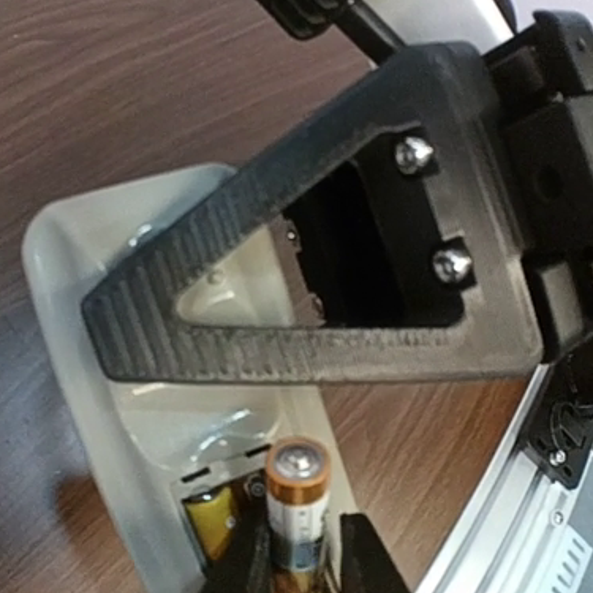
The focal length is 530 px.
Measuring each object's horizontal distance from the right edge of the image, which is closer, the remote control at (83, 260) or the battery at (294, 483)? The battery.
In Hebrew reading order, which of the remote control at (83, 260) or the battery at (294, 483) would be read first? The battery.
